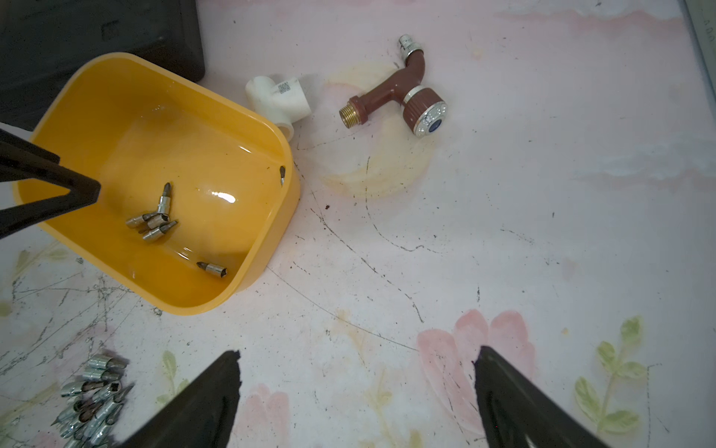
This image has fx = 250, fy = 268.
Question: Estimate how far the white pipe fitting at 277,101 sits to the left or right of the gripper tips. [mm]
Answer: left by 79 mm

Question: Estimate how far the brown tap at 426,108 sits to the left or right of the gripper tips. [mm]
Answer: right by 65 mm

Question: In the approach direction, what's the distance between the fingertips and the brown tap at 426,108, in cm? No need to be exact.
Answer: 19 cm

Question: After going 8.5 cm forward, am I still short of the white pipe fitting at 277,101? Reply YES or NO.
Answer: YES

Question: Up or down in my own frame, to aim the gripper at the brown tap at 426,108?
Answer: up

